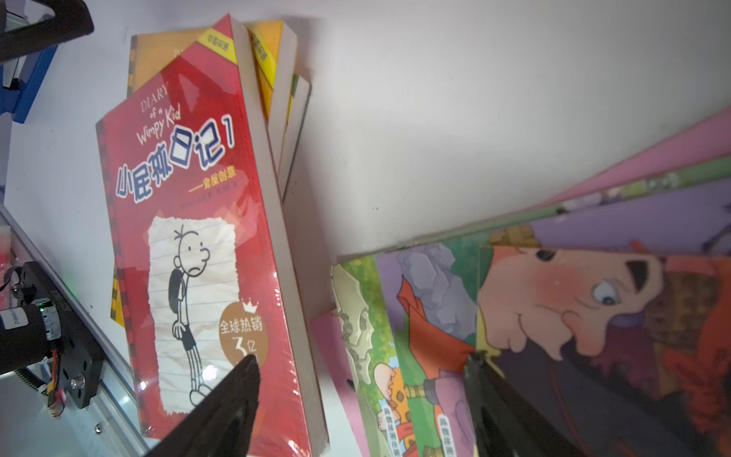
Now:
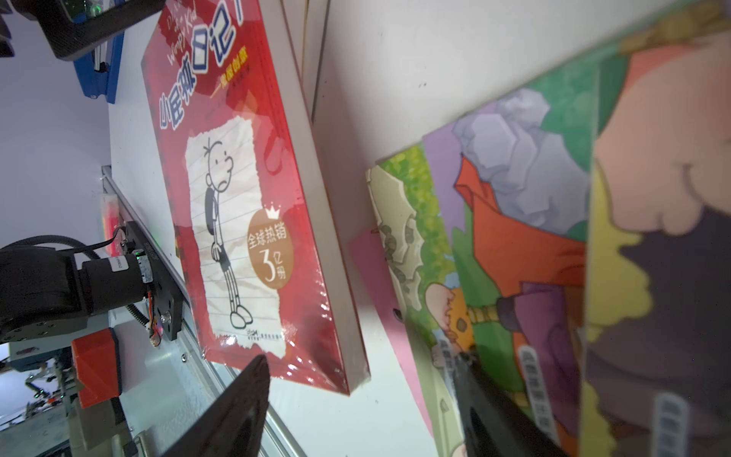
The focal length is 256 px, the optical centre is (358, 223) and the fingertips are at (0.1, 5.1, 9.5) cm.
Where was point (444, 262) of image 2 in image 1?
[388, 347]
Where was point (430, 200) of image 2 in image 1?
[379, 299]
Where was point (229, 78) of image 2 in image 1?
[213, 183]
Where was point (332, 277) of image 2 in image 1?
[303, 365]
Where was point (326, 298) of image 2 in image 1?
[297, 385]
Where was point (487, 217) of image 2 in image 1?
[418, 322]
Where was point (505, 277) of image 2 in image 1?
[429, 365]
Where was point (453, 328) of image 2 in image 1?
[394, 399]
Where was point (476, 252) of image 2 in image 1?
[411, 345]
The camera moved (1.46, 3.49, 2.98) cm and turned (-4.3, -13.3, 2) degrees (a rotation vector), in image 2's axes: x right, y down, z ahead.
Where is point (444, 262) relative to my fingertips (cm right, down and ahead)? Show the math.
Same point in image 1: (388, 347)
Lens distortion: small, but non-square pixels can throw off triangulation
Estimated depth ≈ 9.7 cm
Right of the camera = (x − centre x) × depth ÷ focal length = (444 − 358) × 9.7 ÷ 256 = 3.3 cm
Down from the camera = (y − centre y) × depth ÷ focal length = (262 − 223) × 9.7 ÷ 256 = 1.5 cm
From the fingertips = (right, down, depth) − fingertips = (3.3, 1.5, 9.7) − (0.1, 5.1, 9.5) = (3.2, -3.6, 0.2) cm
If I closed now, would that point be between the fingertips? no
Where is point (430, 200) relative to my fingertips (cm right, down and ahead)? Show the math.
Same point in image 1: (379, 299)
Lens distortion: small, but non-square pixels can throw off triangulation
Estimated depth ≈ 9.7 cm
Right of the camera = (x − centre x) × depth ÷ focal length = (430 − 358) × 9.7 ÷ 256 = 2.7 cm
Down from the camera = (y − centre y) × depth ÷ focal length = (200 − 223) × 9.7 ÷ 256 = -0.9 cm
From the fingertips = (right, down, depth) − fingertips = (2.7, -0.9, 9.7) − (0.1, 5.1, 9.5) = (2.6, -6.0, 0.2) cm
If I closed now, would that point be between the fingertips? no
